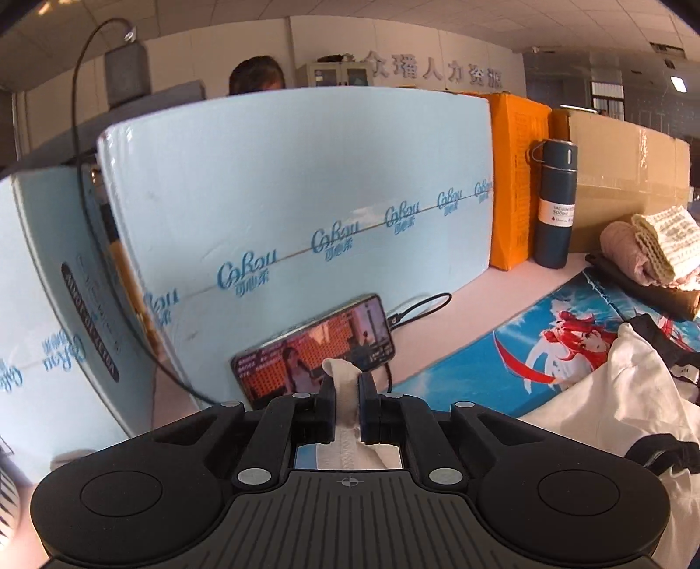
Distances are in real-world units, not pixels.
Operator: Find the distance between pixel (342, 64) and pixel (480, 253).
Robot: approximately 369.4 cm
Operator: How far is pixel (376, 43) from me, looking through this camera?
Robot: approximately 326.2 cm
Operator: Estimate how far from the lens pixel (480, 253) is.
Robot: approximately 46.1 cm
